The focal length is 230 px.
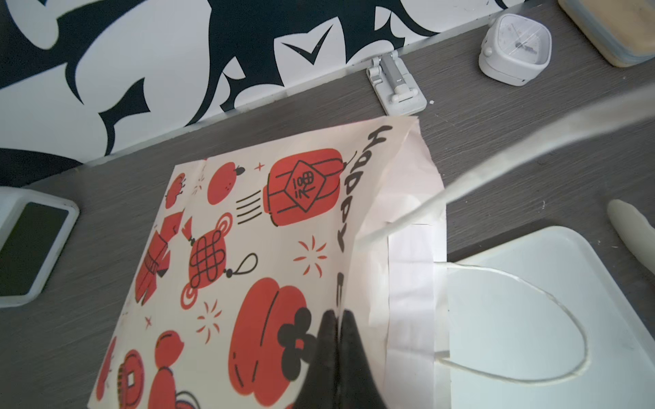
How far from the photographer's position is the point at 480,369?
0.26 metres

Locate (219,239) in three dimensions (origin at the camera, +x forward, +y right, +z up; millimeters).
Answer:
(176, -90, -32)

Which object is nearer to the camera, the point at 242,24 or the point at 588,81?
the point at 242,24

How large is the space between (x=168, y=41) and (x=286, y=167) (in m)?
0.28

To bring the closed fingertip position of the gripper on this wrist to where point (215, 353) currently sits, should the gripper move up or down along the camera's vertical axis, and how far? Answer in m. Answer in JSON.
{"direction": "down", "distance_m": 0.037}

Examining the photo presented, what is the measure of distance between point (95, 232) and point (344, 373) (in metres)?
0.45

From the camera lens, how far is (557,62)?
38.3cm

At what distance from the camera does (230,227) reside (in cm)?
17.6

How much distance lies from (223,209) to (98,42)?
284mm

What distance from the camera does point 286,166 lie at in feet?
0.57

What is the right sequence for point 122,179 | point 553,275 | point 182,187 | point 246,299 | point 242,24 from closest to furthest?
point 246,299
point 182,187
point 553,275
point 242,24
point 122,179

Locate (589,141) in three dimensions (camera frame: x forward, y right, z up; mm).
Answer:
(337, 376, 75)

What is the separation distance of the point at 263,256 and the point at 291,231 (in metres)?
0.02

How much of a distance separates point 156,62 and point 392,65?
0.35 meters

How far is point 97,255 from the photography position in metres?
0.33

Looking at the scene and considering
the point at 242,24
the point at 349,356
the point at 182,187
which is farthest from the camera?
the point at 242,24

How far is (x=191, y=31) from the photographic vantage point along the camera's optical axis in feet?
0.99

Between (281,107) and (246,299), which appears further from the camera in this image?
(281,107)

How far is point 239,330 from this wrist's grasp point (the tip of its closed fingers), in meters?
0.07

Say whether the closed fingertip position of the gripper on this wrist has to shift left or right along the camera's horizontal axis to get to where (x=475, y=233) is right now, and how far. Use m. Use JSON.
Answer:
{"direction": "right", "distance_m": 0.187}

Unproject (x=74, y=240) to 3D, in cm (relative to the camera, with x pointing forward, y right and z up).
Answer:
(33.7, -38.6, -6.3)

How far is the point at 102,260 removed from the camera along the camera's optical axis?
0.33 metres

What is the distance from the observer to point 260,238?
0.516 feet

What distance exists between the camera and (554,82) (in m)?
0.37

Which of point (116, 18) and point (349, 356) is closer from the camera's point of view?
point (349, 356)

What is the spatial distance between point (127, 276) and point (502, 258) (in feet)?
1.65

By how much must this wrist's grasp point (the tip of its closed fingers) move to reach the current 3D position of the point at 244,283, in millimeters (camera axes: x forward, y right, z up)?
(52, -58, -2)
